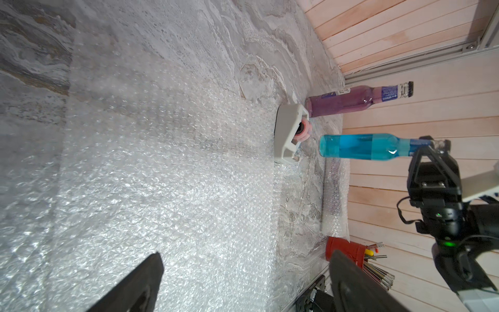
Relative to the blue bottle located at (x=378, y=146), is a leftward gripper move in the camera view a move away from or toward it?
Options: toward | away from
away from
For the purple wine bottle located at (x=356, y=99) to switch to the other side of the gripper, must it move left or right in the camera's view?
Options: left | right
left
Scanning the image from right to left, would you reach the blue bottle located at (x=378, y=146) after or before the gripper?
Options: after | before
before
